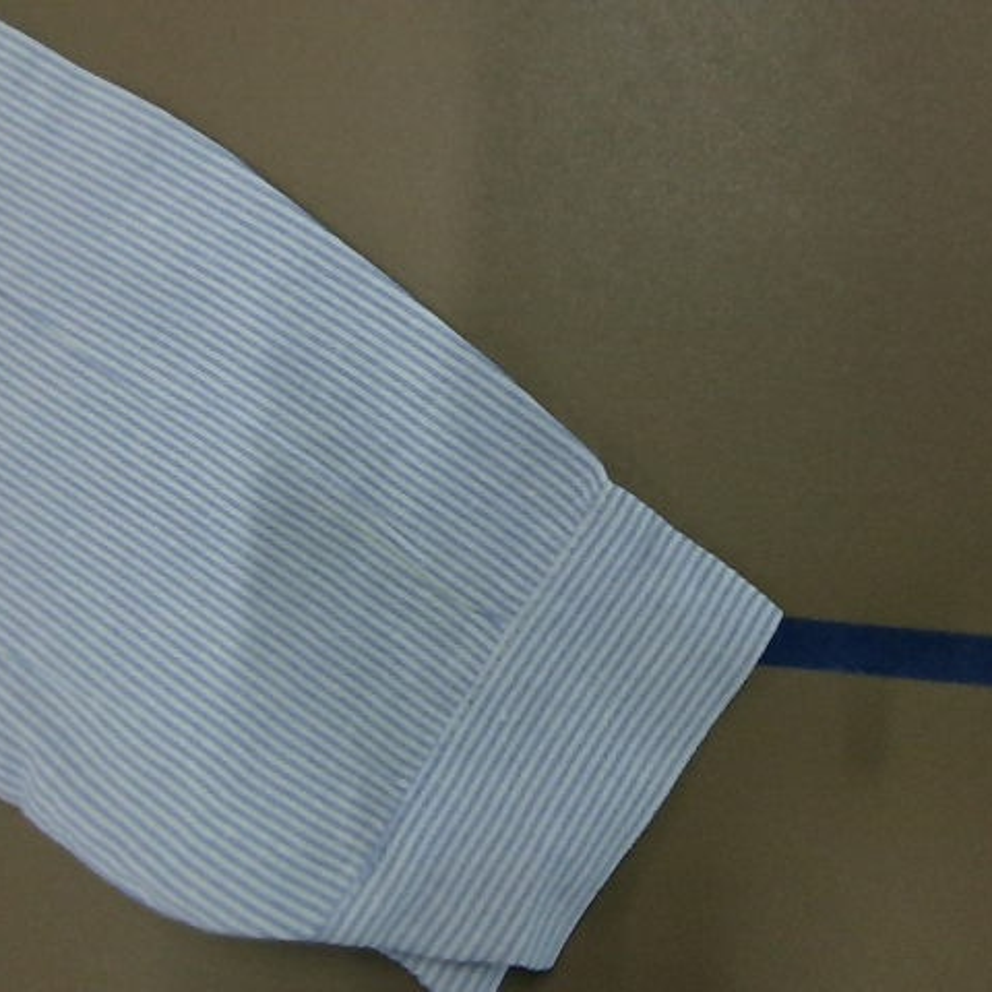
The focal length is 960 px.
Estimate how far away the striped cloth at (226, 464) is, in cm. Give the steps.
Actual size ≈ 13.5 cm
Opposite edges: (4, 799), (363, 260)
Size in the image = √((363 − 4)² + (799 − 260)²) = 648 px
Distance from the camera = focal length × actual size / size in the image = 960 × 13.5 / 648 = 20.0 cm
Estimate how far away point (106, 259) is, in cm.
20.3
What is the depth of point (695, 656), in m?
0.190
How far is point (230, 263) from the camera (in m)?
0.200
